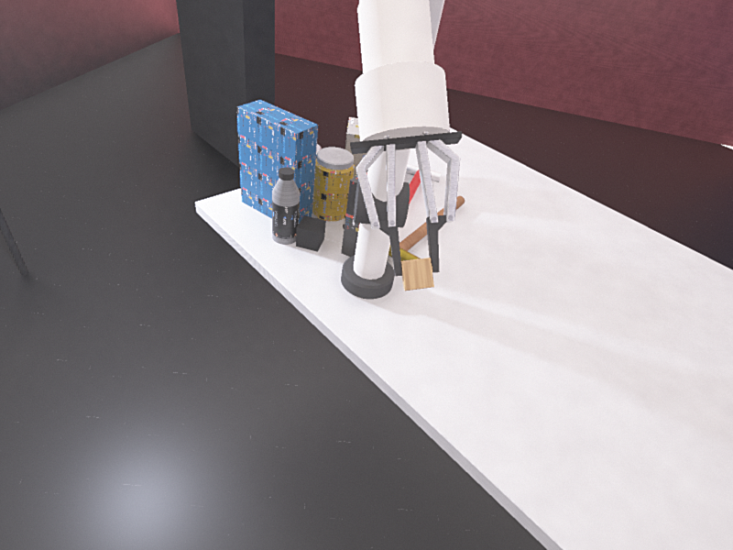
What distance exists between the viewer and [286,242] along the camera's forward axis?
3.173 ft

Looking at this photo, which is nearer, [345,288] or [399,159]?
[399,159]

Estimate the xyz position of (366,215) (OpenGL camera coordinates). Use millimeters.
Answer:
(1, 98, -766)

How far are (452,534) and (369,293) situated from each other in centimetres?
87.7

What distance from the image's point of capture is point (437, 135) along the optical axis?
41.6 centimetres

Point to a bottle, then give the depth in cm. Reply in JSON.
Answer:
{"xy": [285, 207], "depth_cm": 91.0}

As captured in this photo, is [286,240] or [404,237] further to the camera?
[404,237]

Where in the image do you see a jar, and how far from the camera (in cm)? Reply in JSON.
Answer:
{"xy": [332, 183], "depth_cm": 98.7}

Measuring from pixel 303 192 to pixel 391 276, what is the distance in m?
0.272

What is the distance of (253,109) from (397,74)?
24.29 inches

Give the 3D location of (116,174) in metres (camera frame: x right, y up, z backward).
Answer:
(-1.350, 0.542, -2.487)

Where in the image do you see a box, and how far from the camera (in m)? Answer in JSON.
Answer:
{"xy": [273, 150], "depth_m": 0.924}

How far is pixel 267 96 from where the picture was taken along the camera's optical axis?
245.1 centimetres

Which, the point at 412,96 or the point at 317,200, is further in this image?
the point at 317,200

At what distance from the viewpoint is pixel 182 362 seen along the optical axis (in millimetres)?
1638

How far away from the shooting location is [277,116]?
35.93 inches

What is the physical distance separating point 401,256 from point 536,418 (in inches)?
15.92

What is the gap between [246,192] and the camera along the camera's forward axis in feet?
3.406

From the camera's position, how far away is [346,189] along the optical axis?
1.011 meters

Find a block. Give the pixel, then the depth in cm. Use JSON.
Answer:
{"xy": [311, 233], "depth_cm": 94.0}

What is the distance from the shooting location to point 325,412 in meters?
1.565
